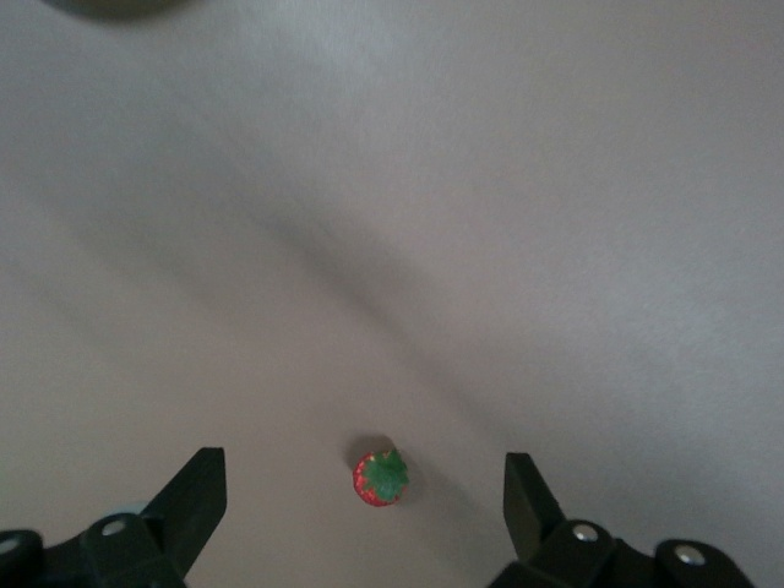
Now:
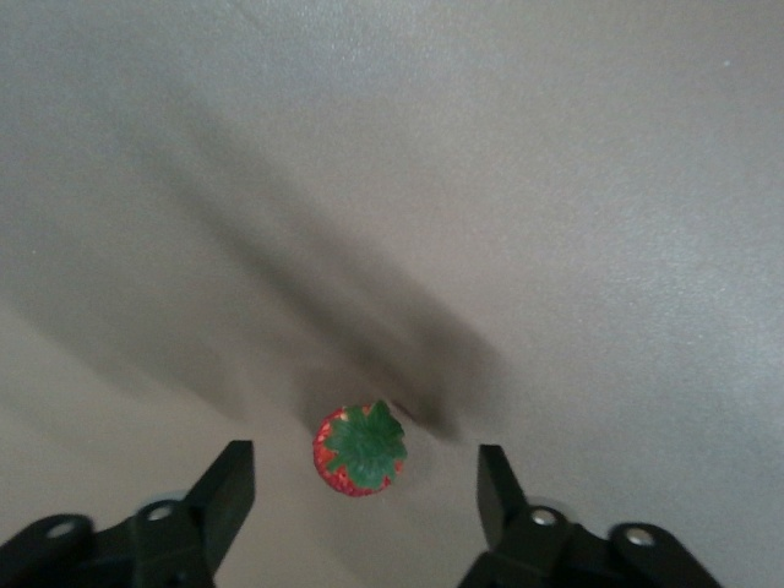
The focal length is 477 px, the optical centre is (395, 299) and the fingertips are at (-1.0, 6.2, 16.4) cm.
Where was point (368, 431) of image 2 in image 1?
[386, 467]
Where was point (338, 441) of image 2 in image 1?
[369, 472]
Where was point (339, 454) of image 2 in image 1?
[370, 480]
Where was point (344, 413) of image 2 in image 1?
[372, 456]
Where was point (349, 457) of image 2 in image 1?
[375, 482]
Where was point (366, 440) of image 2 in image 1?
[385, 473]
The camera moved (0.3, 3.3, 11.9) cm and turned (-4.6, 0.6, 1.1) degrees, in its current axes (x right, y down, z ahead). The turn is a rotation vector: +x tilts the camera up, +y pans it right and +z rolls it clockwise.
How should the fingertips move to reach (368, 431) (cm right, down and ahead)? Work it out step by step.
Match in image 1: (386, 467)
Lens distortion: small
With the camera's turn undone = (386, 467) rotated by (4.6, -0.6, -1.1) degrees = (384, 425)
Shift in x = 384 − 368 = 16 px
Pixels from centre = 384 − 395 = -11 px
Depth = (focal length × move right − pixels from centre × move ahead) / shift = (477 × 0.3 − (-11) × 11.9) / 16 = (143.1 − (-130.9)) / 16 = 274 / 16 = 17.1 cm
Right of the camera = (x − centre x) × depth / focal length = (368 − 395) × 17.1 / 477 = -1.0 cm
Down from the camera = (y − centre y) × depth / focal length = (431 − 299) × 17.1 / 477 = 4.7 cm
Offset = (right, down, depth) − fingertips = (-1.0, 4.7, 17.1) − (-1.0, 6.2, 16.4) = (0.0, -1.5, 0.7) cm
Between the fingers? maybe
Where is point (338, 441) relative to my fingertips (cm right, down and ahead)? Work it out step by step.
Match in image 1: (369, 472)
Lens distortion: small, but the shift is too small to rely on once the turn is undone
Estimated depth ≈ 16.1 cm
Right of the camera = (x − centre x) × depth / focal length = (338 − 395) × 16.1 / 477 = -1.9 cm
Down from the camera = (y − centre y) × depth / focal length = (441 − 299) × 16.1 / 477 = 4.8 cm
Offset = (right, down, depth) − fingertips = (-1.9, 4.8, 16.1) − (-1.0, 6.2, 16.4) = (-0.9, -1.4, -0.3) cm
Between the fingers? maybe
